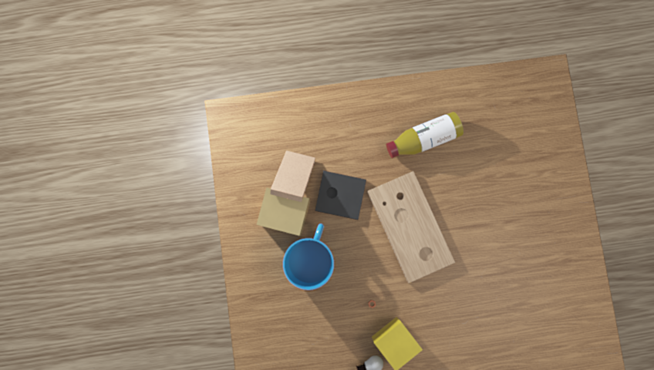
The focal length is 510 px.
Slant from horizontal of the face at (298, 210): 0°
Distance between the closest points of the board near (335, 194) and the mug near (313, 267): 3.1 centimeters
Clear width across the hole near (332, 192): 2.1 centimeters
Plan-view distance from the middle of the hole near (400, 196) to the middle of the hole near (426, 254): 11.7 centimeters
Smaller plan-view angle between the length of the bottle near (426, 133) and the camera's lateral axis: 22°
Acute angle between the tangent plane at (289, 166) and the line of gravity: 47°
